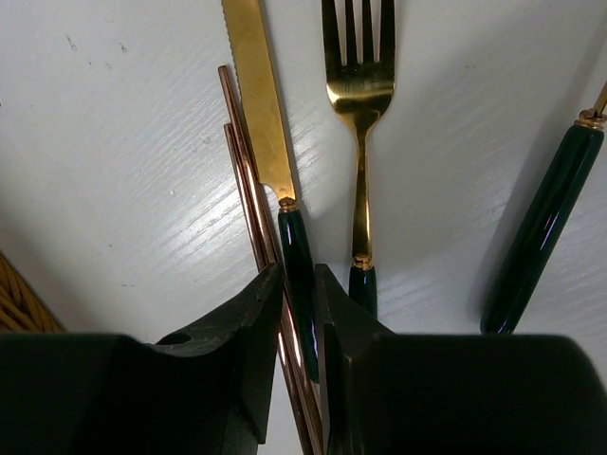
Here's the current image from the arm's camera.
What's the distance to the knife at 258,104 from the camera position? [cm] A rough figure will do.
about 14 cm
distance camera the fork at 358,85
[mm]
about 128 mm
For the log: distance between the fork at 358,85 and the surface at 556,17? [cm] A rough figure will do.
about 6 cm
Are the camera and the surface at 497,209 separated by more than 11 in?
nope
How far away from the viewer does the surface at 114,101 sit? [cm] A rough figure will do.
about 15 cm
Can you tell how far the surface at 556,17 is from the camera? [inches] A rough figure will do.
about 4 in
